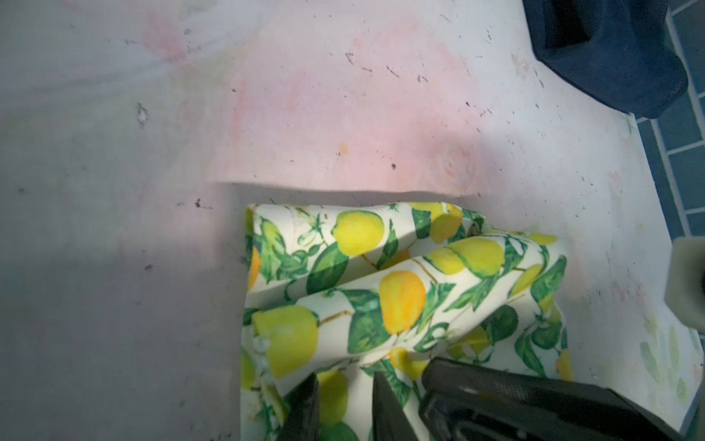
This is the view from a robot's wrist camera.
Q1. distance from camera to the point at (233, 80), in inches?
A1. 4.2 in.

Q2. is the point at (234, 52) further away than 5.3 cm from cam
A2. Yes.

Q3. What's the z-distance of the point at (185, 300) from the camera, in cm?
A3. 8.7 cm.

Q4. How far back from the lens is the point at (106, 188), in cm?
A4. 8.2 cm.

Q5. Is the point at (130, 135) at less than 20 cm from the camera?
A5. Yes.

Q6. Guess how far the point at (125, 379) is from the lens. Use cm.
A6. 7.7 cm.

